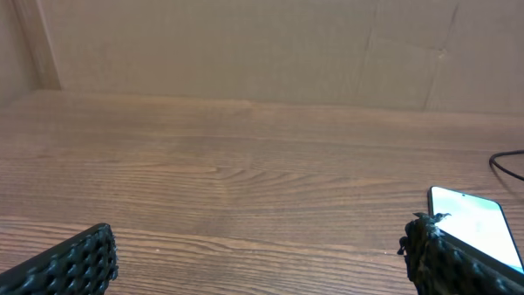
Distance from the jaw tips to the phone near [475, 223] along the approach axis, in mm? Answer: 170 millimeters
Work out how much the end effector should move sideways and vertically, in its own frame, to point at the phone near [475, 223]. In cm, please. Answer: right 25.0 centimeters, down 15.2 centimeters
